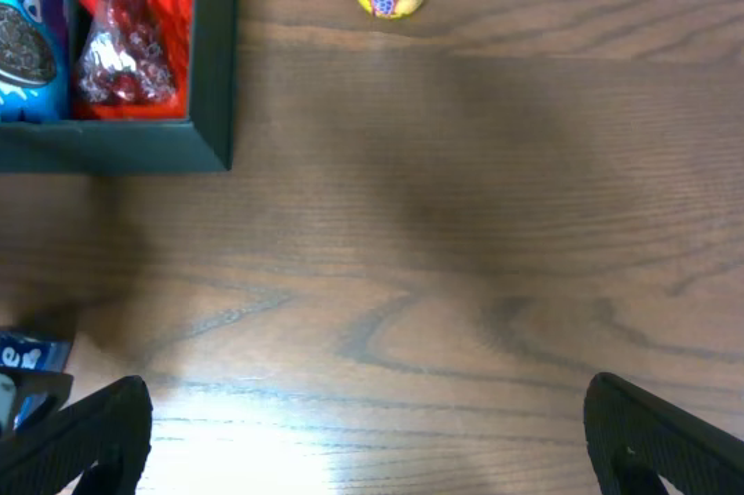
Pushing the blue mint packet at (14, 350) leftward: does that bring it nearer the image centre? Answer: no
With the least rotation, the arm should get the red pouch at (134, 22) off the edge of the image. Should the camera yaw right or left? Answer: right
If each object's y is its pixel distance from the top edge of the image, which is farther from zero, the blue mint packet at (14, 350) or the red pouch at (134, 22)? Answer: the blue mint packet
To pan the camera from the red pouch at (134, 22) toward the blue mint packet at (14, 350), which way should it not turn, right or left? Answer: right
